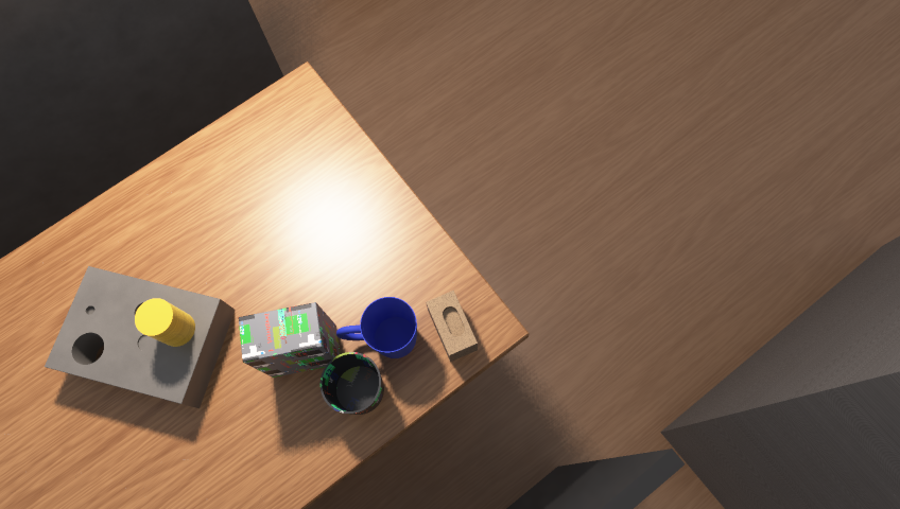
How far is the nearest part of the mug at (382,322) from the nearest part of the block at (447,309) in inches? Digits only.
0.9

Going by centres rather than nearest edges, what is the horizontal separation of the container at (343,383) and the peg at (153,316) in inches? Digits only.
9.5

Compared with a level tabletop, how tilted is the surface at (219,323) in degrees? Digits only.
90

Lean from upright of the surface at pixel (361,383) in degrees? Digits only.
90

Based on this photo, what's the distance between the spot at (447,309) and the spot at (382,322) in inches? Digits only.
3.8

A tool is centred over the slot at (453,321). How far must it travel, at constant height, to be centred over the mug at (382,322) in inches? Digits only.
3.2

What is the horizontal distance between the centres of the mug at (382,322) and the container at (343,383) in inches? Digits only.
3.3

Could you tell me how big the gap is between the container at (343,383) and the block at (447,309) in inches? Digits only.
3.5

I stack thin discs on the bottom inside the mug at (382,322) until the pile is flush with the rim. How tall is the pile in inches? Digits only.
3.2

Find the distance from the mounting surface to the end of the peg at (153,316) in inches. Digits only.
2.7

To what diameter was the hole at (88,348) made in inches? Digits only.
1.6

